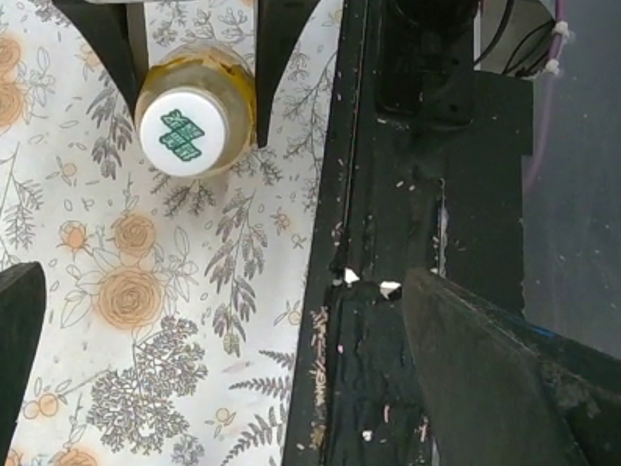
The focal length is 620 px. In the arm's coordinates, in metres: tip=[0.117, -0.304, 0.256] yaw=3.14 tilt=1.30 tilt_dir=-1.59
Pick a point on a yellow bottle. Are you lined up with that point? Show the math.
Yellow bottle: pixel (196, 111)
Spot straight below the gripper: (206, 400)
Error right in the image: about -0.009 m
Error up in the image: about 0.069 m
Image right, in the arm's axes = (cos(yaw), sin(yaw)) = (cos(3.14), sin(3.14)) = (-1.000, 0.002)
Image up, in the arm's axes = (-sin(yaw), cos(yaw)) = (-0.002, -1.000)
Move = error right * image right + error up * image up = -0.009 * (-1.000, 0.002) + 0.069 * (-0.002, -1.000) = (0.009, -0.069) m
Target = tip + move = (0.117, -0.304) + (0.009, -0.069) = (0.126, -0.373) m
Distance to move = sqrt(0.009^2 + (-0.069)^2) = 0.070 m
Lined up (within 0.02 m)? 0.070 >= 0.02, so no
